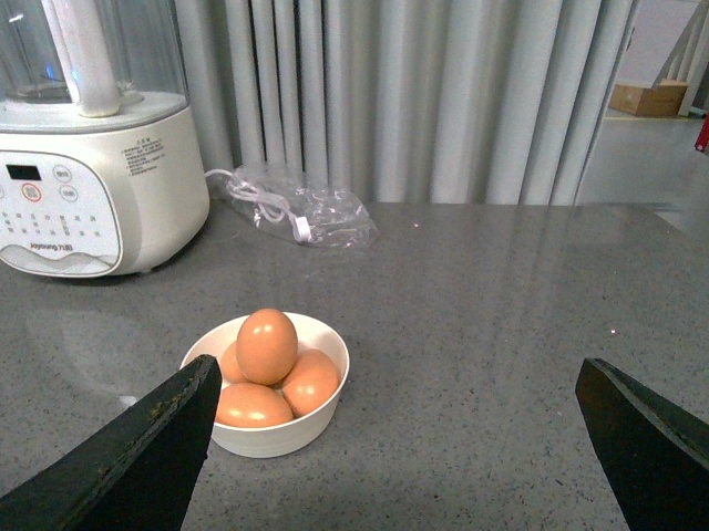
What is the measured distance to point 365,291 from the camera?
478 mm

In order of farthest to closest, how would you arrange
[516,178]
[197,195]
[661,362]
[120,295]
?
1. [516,178]
2. [197,195]
3. [120,295]
4. [661,362]

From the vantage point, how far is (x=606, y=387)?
8.9cm

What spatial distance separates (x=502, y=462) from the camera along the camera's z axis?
0.294 metres

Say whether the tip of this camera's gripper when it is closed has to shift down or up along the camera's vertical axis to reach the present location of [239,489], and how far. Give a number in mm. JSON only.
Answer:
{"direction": "down", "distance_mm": 116}

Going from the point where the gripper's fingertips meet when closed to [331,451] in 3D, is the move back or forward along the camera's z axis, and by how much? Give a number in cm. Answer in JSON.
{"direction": "forward", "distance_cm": 20.1}

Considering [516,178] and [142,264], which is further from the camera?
[516,178]

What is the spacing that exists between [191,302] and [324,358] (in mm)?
200

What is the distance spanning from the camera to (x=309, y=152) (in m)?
0.671

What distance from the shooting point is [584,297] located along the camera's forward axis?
474 millimetres

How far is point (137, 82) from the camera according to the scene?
53.9cm

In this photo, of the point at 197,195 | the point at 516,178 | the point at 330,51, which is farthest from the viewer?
the point at 516,178

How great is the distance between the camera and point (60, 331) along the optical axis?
1.365ft

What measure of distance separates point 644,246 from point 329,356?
1.568 feet

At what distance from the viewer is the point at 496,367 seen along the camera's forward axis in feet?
1.230

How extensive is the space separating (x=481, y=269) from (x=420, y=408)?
0.241 meters

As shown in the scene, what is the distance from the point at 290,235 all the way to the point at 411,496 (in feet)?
1.260

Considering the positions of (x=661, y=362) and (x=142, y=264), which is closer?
(x=661, y=362)

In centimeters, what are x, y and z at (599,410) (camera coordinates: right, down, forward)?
(5.1, 2.9, 9.2)

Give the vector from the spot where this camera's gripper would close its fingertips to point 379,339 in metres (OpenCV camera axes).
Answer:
(0.015, 0.041, 0.308)

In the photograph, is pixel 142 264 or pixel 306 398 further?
pixel 142 264

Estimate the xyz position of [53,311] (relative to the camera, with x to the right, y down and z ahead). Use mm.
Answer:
(-305, 41, 442)

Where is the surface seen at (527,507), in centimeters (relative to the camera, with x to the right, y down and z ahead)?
(10.6, 14.5, 26.8)

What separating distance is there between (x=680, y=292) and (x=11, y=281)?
0.746m

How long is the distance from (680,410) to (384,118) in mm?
636

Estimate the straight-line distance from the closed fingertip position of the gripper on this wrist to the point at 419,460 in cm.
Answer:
22.5

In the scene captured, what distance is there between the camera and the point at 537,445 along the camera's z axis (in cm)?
30.7
